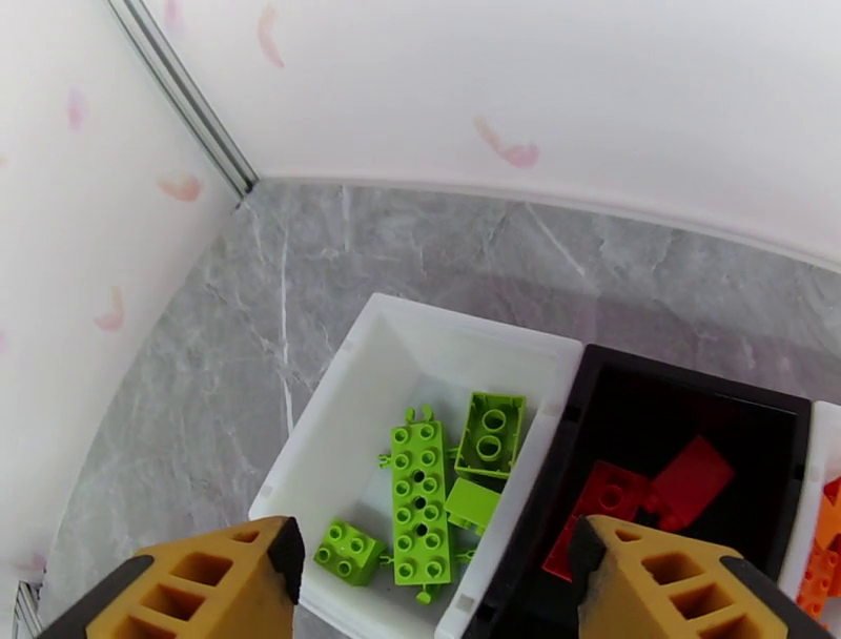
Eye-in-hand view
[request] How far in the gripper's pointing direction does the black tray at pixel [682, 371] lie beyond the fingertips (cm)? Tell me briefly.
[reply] Around 8.2 centimetres to go.
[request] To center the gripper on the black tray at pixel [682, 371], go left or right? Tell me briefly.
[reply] The black tray at pixel [682, 371]? right.
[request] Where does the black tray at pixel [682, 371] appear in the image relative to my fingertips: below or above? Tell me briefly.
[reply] The black tray at pixel [682, 371] appears above the fingertips in the image.
